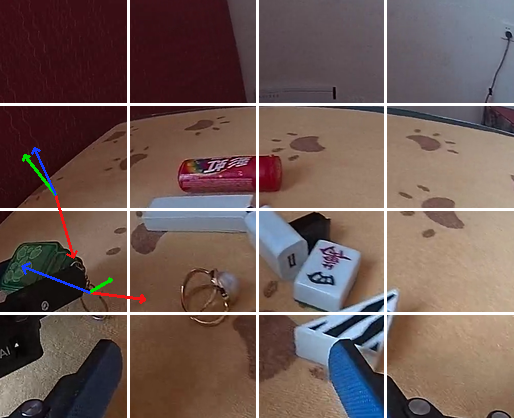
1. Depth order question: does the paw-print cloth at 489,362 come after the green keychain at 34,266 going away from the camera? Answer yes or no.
no
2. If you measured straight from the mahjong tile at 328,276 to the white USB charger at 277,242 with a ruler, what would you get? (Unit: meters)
0.036 m
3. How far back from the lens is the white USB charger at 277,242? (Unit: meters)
0.186 m
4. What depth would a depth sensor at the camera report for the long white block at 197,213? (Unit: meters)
0.243 m
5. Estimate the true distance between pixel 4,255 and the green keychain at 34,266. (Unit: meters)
0.178 m
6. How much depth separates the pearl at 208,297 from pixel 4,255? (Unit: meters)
0.074 m
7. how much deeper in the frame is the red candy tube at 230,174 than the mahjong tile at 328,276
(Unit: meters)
0.098 m
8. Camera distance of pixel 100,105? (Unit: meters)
0.561 m
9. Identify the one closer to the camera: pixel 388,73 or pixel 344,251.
pixel 344,251
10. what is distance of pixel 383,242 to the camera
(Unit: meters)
0.214 m
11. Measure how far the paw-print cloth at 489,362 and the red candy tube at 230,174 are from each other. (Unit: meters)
0.239 m
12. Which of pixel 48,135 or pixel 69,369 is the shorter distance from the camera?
pixel 69,369
